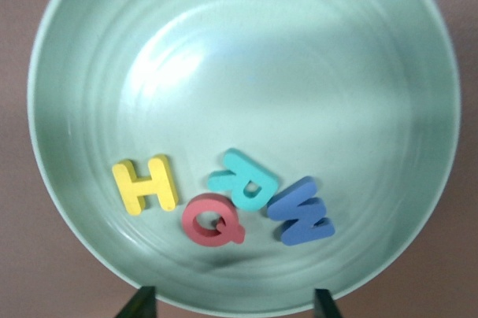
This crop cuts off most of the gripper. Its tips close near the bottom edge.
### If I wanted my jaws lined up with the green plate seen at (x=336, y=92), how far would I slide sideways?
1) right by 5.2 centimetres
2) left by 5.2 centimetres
1

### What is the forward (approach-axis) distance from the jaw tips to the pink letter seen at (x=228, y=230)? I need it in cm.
1.8 centimetres.

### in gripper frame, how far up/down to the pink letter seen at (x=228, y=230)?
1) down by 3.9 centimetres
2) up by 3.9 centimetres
2

